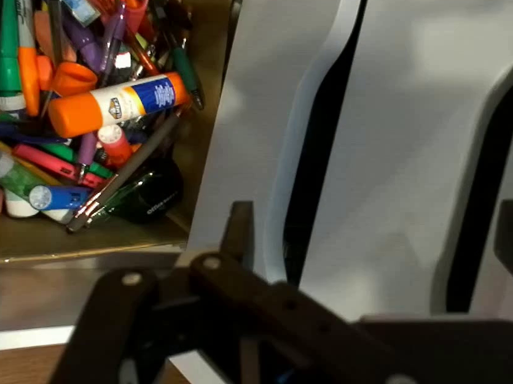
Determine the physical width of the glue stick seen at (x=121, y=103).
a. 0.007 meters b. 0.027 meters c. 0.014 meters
b
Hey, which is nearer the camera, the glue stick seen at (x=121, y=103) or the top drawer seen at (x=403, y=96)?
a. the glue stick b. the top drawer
b
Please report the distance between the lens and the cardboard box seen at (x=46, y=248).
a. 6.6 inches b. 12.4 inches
b
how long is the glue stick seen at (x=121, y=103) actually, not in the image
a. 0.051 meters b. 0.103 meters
b
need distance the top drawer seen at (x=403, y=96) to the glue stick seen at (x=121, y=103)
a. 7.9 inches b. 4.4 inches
a
